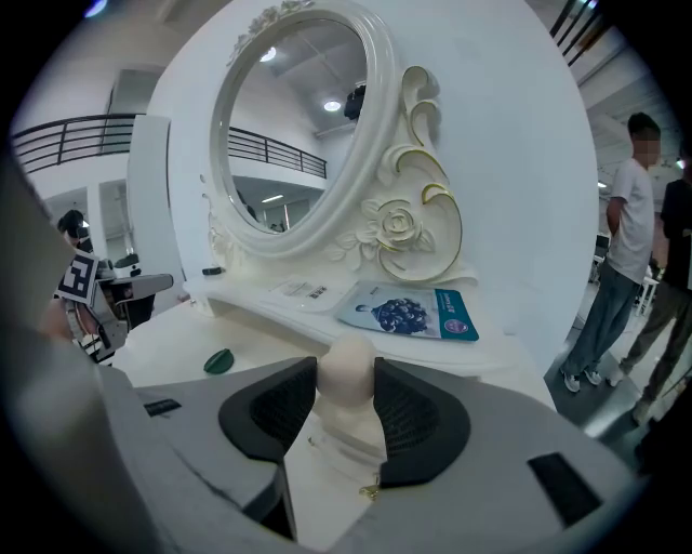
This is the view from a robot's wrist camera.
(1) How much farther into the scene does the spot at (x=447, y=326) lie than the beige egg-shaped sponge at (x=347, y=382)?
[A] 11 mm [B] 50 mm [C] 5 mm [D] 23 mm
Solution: B
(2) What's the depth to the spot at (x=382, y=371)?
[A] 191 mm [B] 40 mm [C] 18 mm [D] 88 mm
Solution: D
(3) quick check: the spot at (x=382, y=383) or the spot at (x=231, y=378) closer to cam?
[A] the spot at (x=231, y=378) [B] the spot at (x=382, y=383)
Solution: A
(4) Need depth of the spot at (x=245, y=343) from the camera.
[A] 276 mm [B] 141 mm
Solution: A
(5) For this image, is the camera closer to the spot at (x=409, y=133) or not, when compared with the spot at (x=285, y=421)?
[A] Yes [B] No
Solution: B
